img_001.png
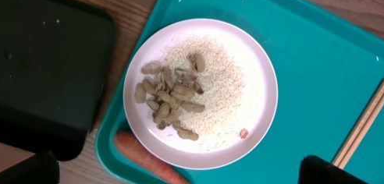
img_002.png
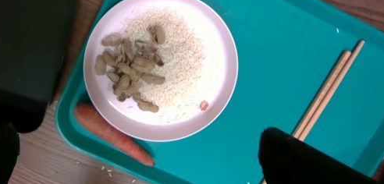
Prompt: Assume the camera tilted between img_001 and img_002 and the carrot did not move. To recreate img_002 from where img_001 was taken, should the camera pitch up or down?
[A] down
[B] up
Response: A

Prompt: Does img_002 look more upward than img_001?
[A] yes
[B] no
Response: B

